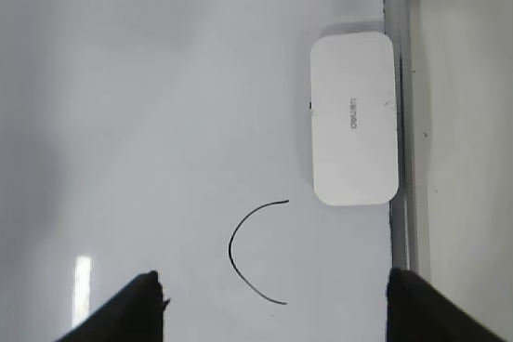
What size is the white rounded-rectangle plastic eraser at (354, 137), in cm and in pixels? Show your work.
Real span ≈ 12.7 cm
Edges: (351, 33), (356, 204)
Span in pixels = √((356 - 351)² + (204 - 33)²) = 171 px
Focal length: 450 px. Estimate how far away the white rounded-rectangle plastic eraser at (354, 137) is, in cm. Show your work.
Depth = focal length · real span / span in pixels = 450 · 12.7 / 171 = 33.4 cm
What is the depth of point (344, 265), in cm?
35.2
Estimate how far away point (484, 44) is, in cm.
35.5
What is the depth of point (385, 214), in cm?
35.0
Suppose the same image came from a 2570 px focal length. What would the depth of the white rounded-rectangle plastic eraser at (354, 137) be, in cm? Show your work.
Depth = focal length · real span / span in pixels = 2570 · 12.7 / 171 = 190.9 cm
